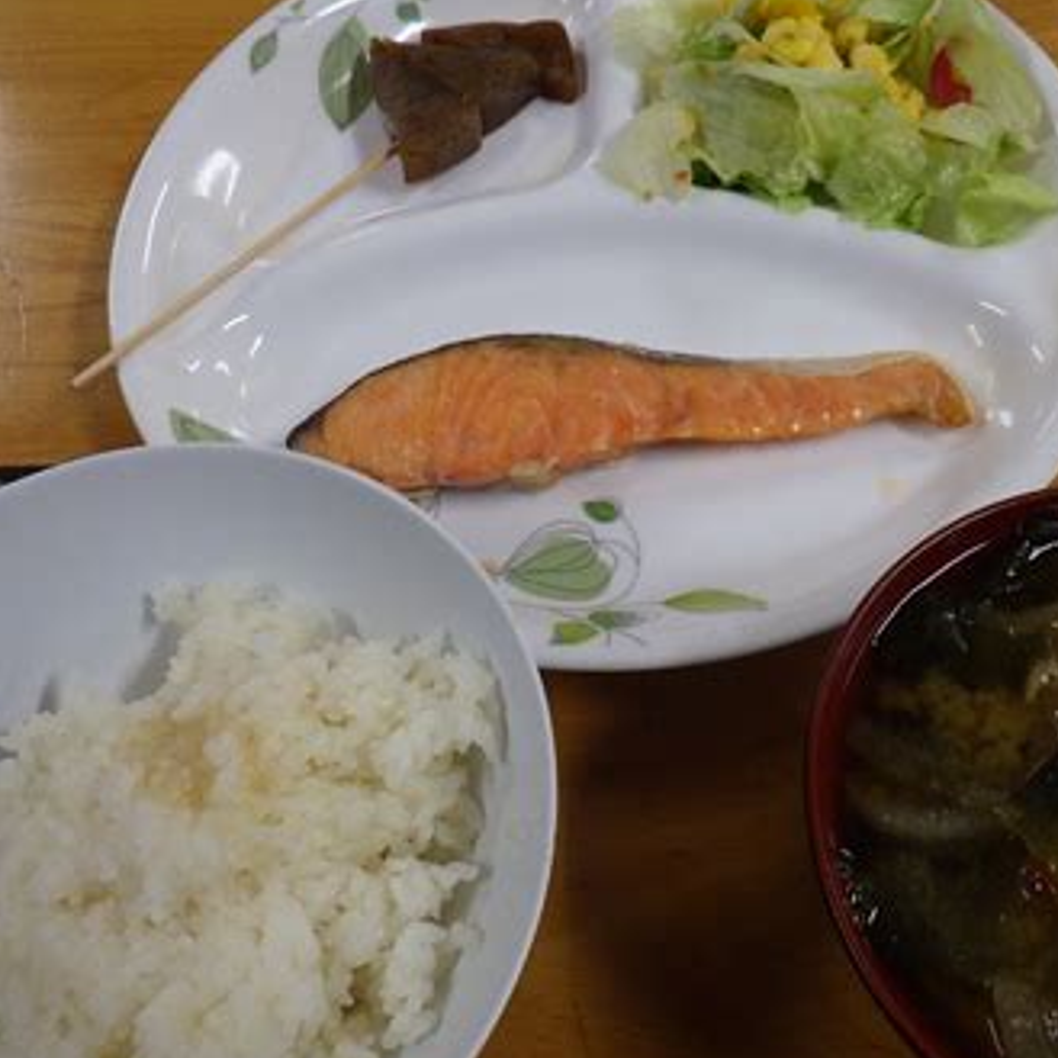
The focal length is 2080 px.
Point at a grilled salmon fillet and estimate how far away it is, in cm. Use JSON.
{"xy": [599, 406], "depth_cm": 50.3}
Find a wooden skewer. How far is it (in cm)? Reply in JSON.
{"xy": [229, 268], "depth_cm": 52.5}
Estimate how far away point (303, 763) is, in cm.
41.3
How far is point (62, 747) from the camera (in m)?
0.420
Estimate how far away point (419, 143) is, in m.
0.540
